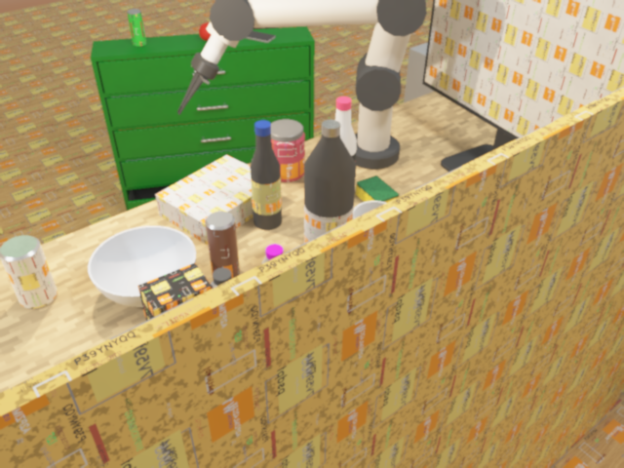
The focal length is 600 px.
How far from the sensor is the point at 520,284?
35.48 inches

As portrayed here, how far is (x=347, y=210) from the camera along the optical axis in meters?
1.04

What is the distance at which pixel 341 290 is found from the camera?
1.983 feet

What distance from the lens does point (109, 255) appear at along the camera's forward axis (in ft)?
3.68

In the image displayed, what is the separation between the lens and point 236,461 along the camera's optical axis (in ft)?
2.13

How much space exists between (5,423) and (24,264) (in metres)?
0.65

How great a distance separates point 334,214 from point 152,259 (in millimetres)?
378

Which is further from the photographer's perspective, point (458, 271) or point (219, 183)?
point (219, 183)

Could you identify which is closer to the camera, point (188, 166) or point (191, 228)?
point (191, 228)

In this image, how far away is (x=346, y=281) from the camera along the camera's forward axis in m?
0.60

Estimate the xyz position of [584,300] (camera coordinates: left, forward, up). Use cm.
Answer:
(-52.2, 115.6, -12.8)

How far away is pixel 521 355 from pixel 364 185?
477 mm

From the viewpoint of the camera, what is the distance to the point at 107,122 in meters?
2.47

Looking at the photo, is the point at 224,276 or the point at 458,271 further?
the point at 224,276

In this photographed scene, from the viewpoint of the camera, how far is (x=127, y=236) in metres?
1.14

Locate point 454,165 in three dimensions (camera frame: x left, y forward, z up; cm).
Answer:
(-33.8, 142.8, 16.3)

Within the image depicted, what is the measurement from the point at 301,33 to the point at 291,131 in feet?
4.30
